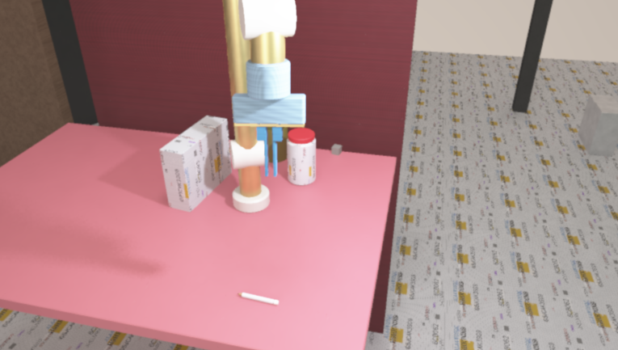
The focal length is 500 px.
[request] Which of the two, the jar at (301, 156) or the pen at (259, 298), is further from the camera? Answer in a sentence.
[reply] That's the jar.
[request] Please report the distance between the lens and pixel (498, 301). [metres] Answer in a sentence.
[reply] It's 2.22 m away.
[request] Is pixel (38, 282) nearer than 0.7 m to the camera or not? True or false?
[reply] false
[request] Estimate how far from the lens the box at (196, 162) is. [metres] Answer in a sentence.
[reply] The box at (196, 162) sits about 1.20 m away.
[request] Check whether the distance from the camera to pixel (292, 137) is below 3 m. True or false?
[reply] true
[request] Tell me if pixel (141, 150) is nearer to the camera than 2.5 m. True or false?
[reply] true
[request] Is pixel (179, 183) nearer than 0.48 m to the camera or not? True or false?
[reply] false
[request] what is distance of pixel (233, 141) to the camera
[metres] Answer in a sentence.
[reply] It's about 1.15 m away.
